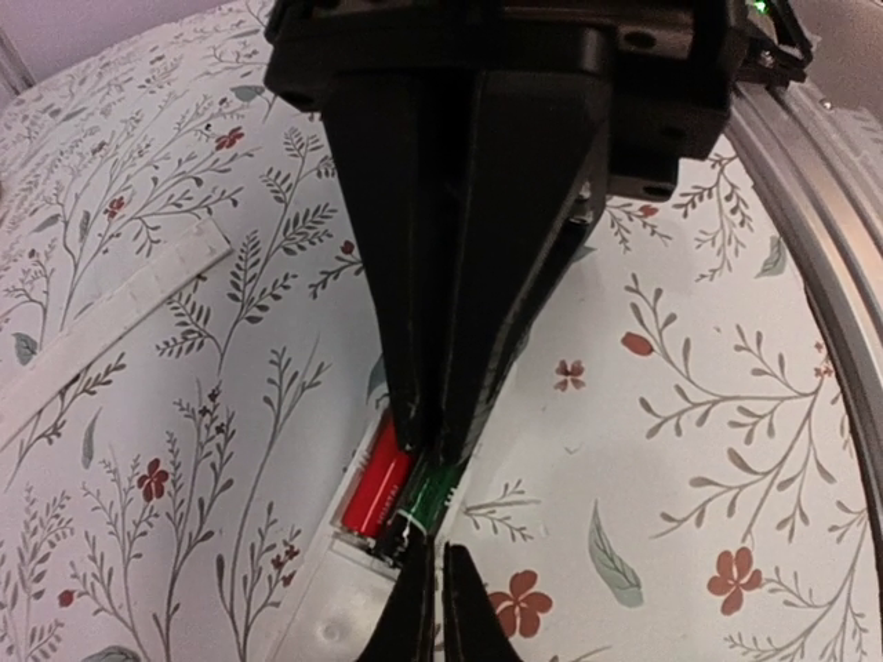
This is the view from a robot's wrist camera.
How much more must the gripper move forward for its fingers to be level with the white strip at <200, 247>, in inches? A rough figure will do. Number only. 5
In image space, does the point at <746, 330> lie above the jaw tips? yes
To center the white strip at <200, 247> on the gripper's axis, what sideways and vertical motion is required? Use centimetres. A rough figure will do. left: 10, up: 4
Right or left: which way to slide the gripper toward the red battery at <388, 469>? left
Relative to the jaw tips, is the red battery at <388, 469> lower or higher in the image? higher
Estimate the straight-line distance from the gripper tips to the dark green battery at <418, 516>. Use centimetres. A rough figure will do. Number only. 1
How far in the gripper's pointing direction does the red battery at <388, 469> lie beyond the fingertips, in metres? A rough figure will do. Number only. 0.02
